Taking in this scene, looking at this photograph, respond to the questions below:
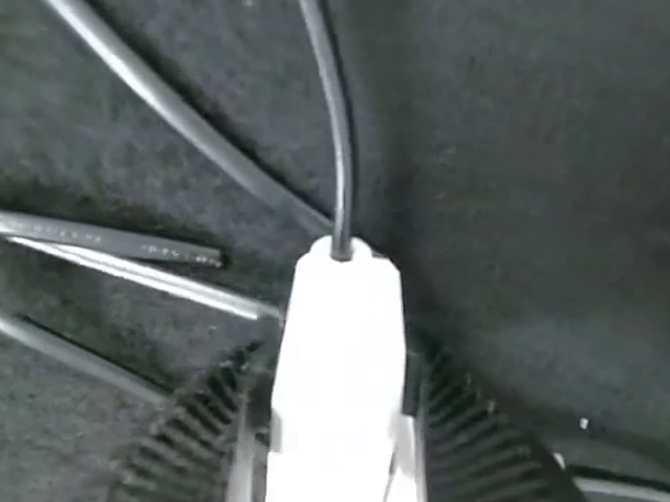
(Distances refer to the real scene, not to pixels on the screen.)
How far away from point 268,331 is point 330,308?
0.084ft

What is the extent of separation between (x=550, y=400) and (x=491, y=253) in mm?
39

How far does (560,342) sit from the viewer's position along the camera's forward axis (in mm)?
124

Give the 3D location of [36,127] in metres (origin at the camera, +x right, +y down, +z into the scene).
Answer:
(-0.053, -0.022, 0.114)

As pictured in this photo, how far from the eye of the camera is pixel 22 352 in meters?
0.14

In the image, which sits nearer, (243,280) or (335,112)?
(335,112)

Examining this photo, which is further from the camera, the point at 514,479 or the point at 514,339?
the point at 514,339

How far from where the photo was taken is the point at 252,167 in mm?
111

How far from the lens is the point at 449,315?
12.4 centimetres

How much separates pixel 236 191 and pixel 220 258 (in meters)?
0.01

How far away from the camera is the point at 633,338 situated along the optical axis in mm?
122

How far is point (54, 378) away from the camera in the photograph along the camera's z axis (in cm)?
14.1

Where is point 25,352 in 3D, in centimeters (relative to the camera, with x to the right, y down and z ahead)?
(-6.7, 2.2, 13.9)

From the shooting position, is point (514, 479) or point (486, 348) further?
point (486, 348)

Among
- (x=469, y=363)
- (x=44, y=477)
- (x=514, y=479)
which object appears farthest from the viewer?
(x=44, y=477)

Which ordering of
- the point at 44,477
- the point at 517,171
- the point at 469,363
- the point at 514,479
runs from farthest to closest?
the point at 44,477 → the point at 469,363 → the point at 517,171 → the point at 514,479

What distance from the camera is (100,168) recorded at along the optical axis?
117 mm

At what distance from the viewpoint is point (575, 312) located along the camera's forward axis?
121mm

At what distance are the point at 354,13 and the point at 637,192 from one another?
5.7 cm

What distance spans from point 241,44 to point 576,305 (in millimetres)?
78

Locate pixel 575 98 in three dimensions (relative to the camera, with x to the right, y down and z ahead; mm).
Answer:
(39, -25, 102)

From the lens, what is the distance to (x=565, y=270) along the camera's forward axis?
11.7cm

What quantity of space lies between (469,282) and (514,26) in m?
0.05
